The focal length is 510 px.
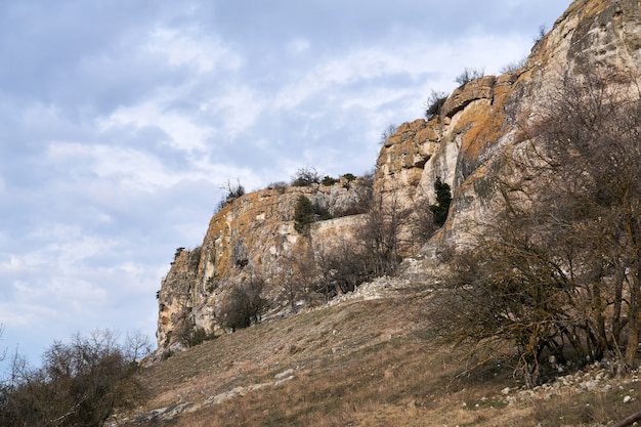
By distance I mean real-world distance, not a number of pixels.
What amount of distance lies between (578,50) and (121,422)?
35323 millimetres

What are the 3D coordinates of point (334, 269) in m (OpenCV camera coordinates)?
(1.51, 6.14, 55.75)

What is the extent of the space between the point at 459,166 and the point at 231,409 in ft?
100

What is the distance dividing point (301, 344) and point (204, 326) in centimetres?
3904

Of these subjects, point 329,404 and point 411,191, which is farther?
point 411,191

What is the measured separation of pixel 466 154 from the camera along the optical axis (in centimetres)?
4262

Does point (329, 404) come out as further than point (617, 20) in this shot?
No

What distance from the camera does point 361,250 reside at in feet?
180

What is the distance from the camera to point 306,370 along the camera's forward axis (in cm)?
2456

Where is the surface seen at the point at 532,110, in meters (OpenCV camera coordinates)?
(13.92, -6.78, 33.50)

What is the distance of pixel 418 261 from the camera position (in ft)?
126

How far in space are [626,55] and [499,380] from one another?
84.0 feet

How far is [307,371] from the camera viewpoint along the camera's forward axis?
79.4 feet

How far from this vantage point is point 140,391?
25875 millimetres

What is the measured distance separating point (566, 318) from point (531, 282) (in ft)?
3.66

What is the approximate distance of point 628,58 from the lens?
101 ft

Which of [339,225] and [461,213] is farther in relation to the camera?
[339,225]

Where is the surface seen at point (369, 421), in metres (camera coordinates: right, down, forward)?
(1.31, 5.60, 13.77)

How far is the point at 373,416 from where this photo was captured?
14.2m

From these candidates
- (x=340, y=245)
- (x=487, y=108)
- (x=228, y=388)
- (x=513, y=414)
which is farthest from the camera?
(x=340, y=245)

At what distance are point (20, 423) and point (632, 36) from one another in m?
37.2

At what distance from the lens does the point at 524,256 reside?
39.7 feet

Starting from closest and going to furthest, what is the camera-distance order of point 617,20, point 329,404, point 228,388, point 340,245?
point 329,404 → point 228,388 → point 617,20 → point 340,245
